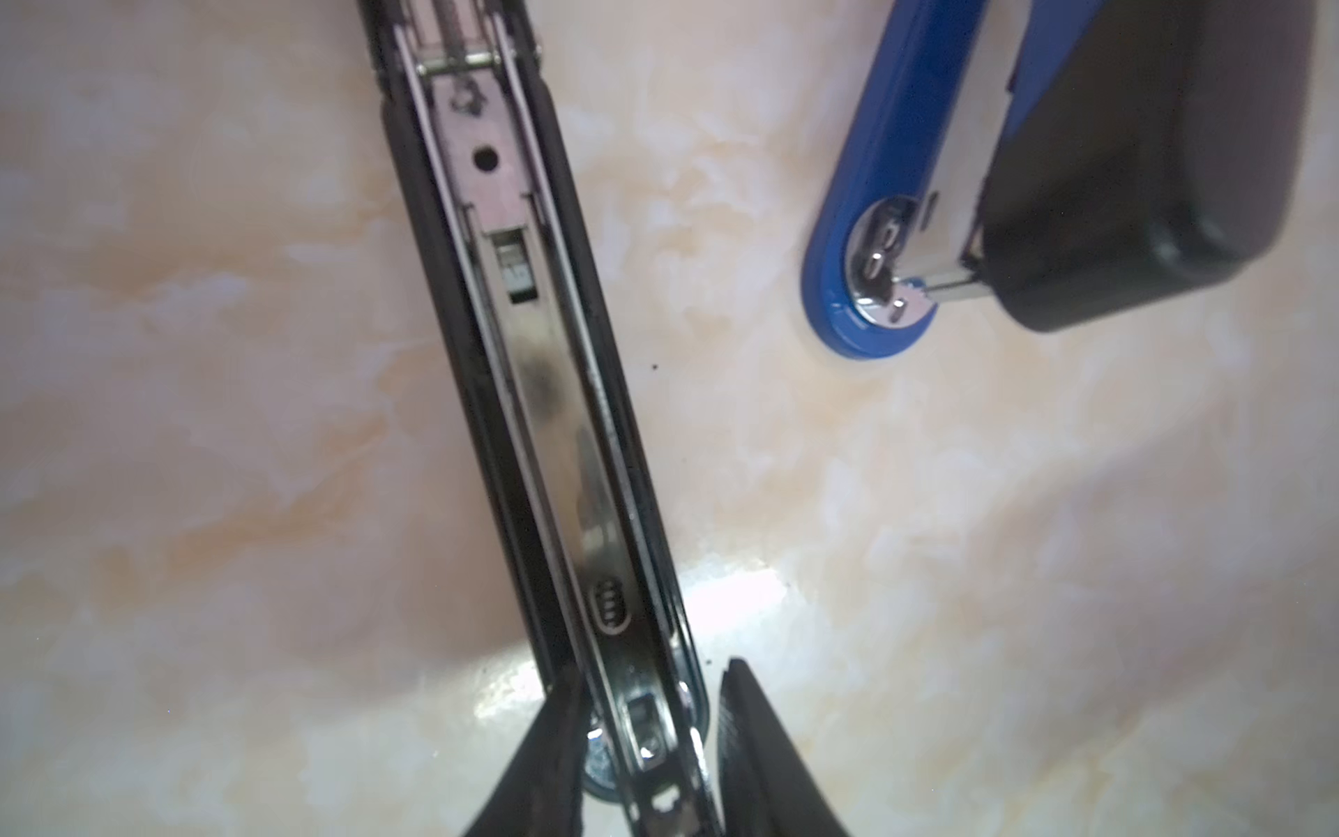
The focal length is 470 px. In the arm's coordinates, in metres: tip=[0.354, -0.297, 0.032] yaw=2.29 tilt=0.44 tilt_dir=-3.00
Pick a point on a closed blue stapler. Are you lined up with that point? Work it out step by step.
Closed blue stapler: pixel (905, 145)
Spot straight below the gripper: (648, 688)
Offset right in the picture: about 0.064 m
Offset up in the picture: about 0.107 m
Picture right, in the arm's axes = (cos(yaw), sin(yaw)) = (cos(2.29), sin(2.29)) = (-0.659, 0.752)
Picture up, in the arm's axes = (-sin(yaw), cos(yaw)) = (-0.752, -0.659)
Move = offset right * picture right + offset up * picture up = 0.064 * (-0.659, 0.752) + 0.107 * (-0.752, -0.659) = (-0.123, -0.022) m
Goal = tip + move = (0.354, -0.297) + (-0.123, -0.022) = (0.231, -0.319) m
Distance to move = sqrt((-0.123)^2 + (-0.022)^2) = 0.125 m
Lined up (within 0.02 m)? 0.125 >= 0.02, so no
